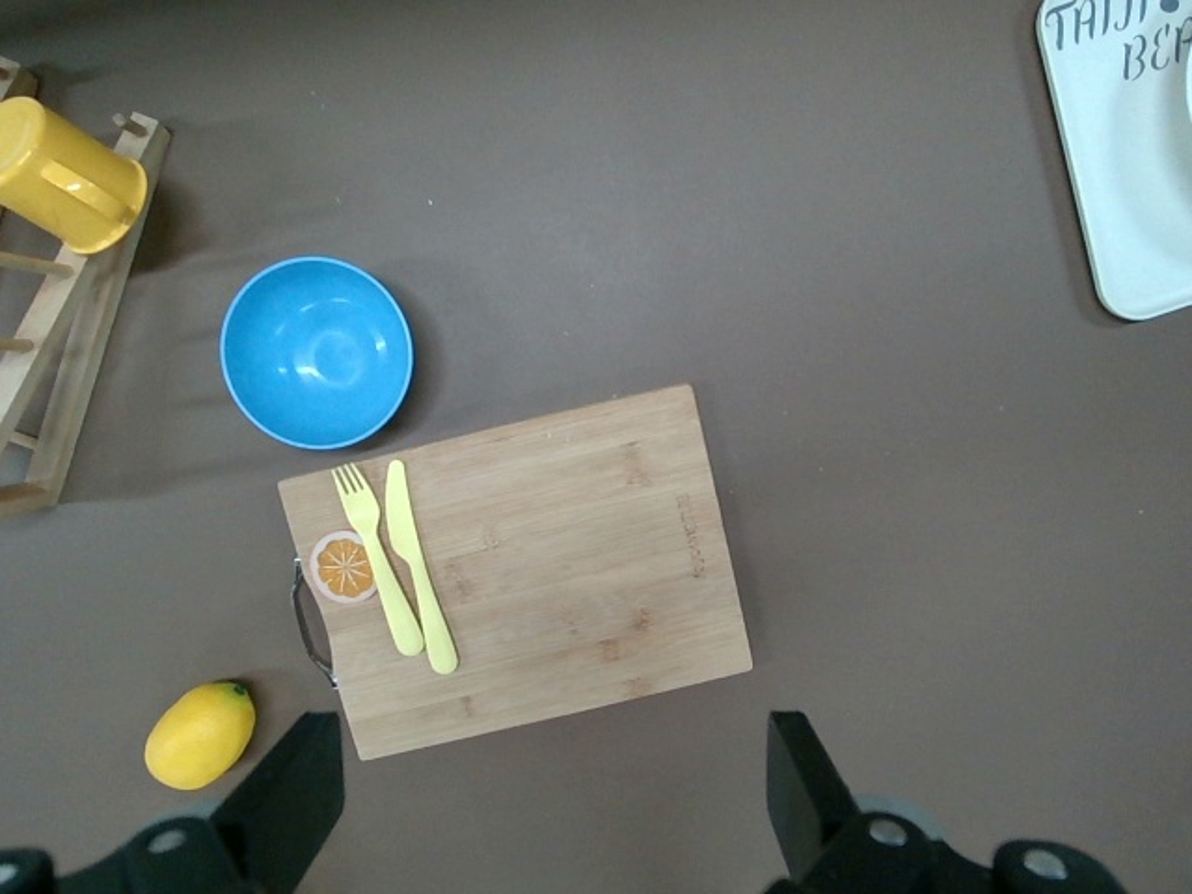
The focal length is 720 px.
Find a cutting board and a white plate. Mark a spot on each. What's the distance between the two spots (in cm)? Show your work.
Cutting board: at (572, 531), depth ≈ 56.5 cm
White plate: at (1114, 54), depth ≈ 54.9 cm
Offset in the image plane ≈ 55.4 cm
Depth offset = 56.5 - 54.9 = 1.6 cm
Total distance = √(offset in the image plane² + depth offset²) = √(55.4² + 1.6²) = 55.4 cm
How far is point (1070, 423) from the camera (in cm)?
57.9
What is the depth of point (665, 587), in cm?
57.2
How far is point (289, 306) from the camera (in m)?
0.526
